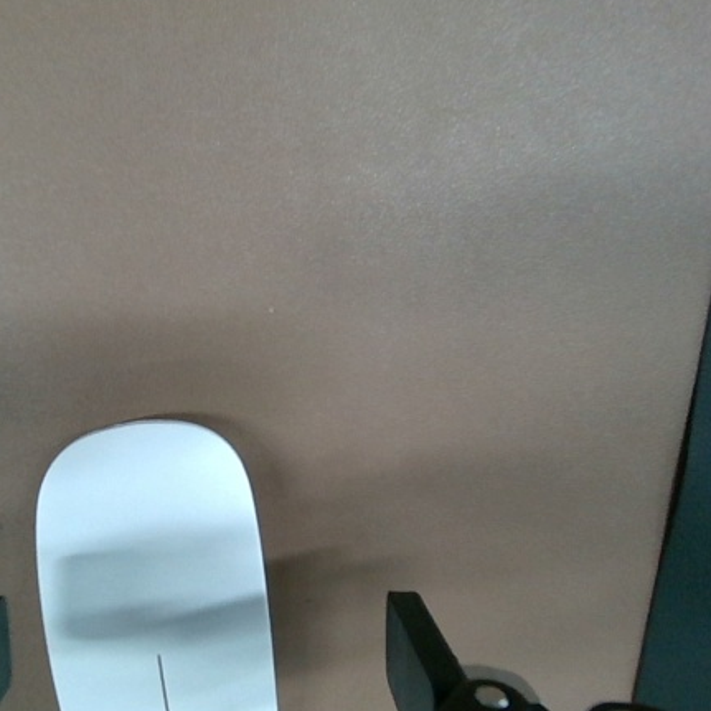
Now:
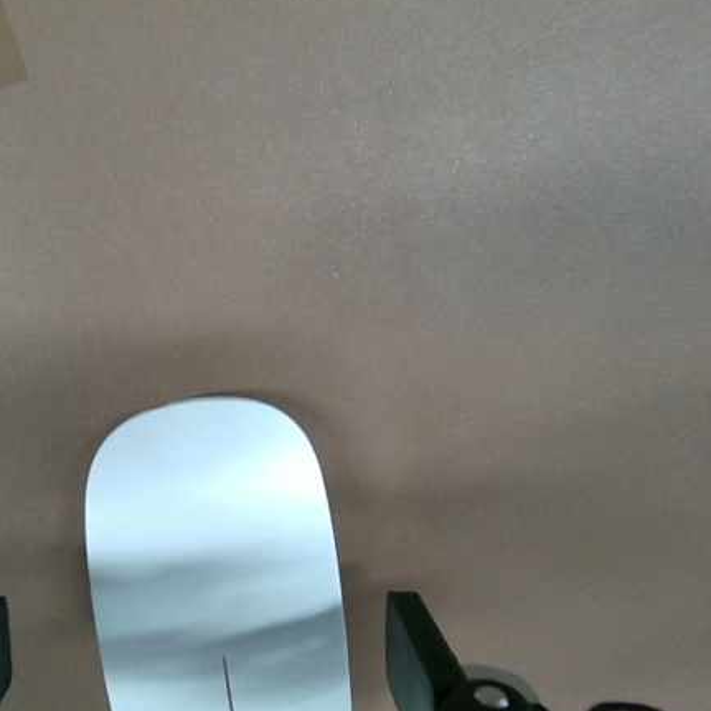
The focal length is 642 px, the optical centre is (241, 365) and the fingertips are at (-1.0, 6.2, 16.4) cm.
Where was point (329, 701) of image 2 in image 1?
[254, 690]
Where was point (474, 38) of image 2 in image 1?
[401, 95]
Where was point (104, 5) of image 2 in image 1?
[60, 59]
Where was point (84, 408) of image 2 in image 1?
[41, 426]
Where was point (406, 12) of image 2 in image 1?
[338, 70]
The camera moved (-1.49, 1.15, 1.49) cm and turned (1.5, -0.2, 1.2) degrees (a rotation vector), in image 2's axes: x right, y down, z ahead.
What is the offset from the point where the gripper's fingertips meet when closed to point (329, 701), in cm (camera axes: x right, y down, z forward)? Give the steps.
Match in image 1: (254, 690)
Lens distortion: small
Without the rotation = (254, 690) rotated by (-1.5, 0.2, -1.2) degrees = (264, 711)
Shift in x = 264 − 329 = -65 px
Pixels from centre = 264 − 241 = 23 px
Depth = (focal length × move right − pixels from centre × move ahead) / shift = (642 × (-1.49) − 23 × 1.49) / (-65) = (-956.58 − 34.27) / (-65) = -990.85 / (-65) = 15.2 cm
Right of the camera = (x − centre x) × depth / focal length = (329 − 241) × 15.2 / 642 = 2.1 cm
Down from the camera = (y − centre y) × depth / focal length = (701 − 365) × 15.2 / 642 = 8.0 cm
From the fingertips = (right, down, depth) − fingertips = (2.1, 8.0, 15.2) − (-1.0, 6.2, 16.4) = (3.1, 1.8, -1.2) cm
Between the fingers? maybe
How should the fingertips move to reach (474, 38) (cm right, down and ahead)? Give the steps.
Match in image 1: (401, 95)
Lens distortion: small
Without the rotation = (401, 95) rotated by (-1.5, 0.2, -1.2) degrees = (396, 111)
Shift in x = 396 − 474 = -78 px
Pixels from centre = 396 − 241 = 155 px
Depth = (focal length × move right − pixels from centre × move ahead) / shift = (642 × (-1.49) − 155 × 1.49) / (-78) = (-956.58 − 230.95) / (-78) = -1187.53 / (-78) = 15.2 cm
Right of the camera = (x − centre x) × depth / focal length = (474 − 241) × 15.2 / 642 = 5.5 cm
Down from the camera = (y − centre y) × depth / focal length = (38 − 365) × 15.2 / 642 = -7.7 cm
From the fingertips = (right, down, depth) − fingertips = (5.5, -7.7, 15.2) − (-1.0, 6.2, 16.4) = (6.5, -13.9, -1.2) cm
Between the fingers? no
